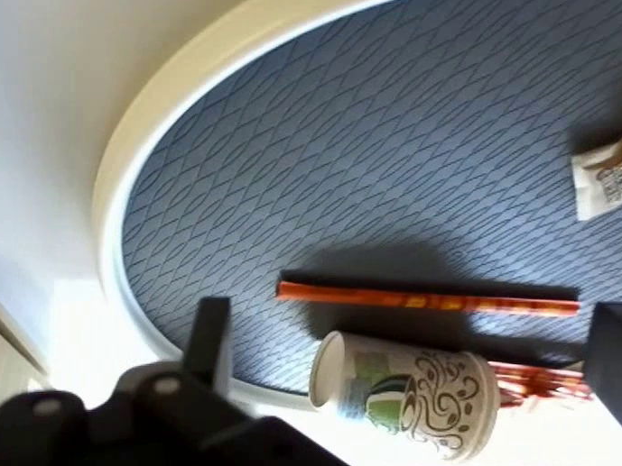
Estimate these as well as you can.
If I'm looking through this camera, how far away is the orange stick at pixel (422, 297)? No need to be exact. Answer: 47 cm
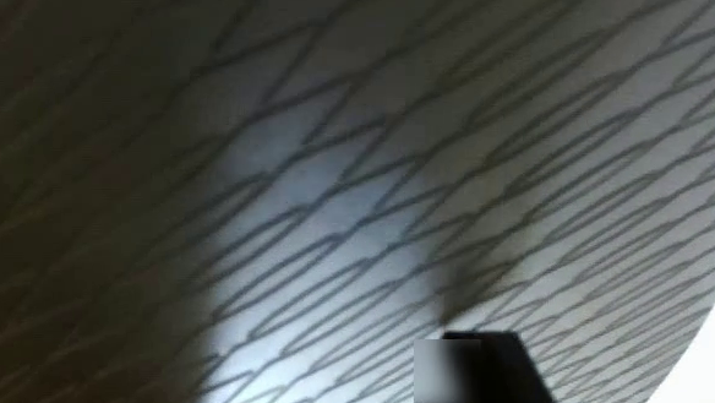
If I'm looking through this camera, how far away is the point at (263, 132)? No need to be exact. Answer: 11 cm
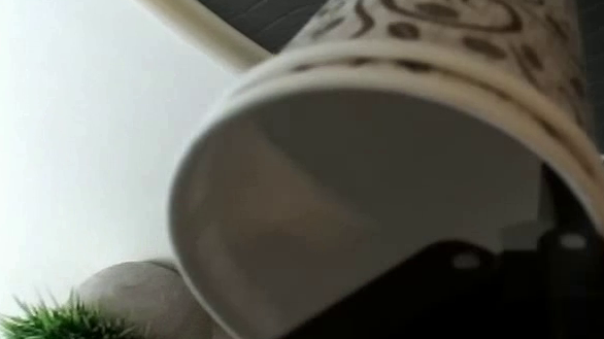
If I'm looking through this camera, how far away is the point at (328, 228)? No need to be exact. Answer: 19 cm
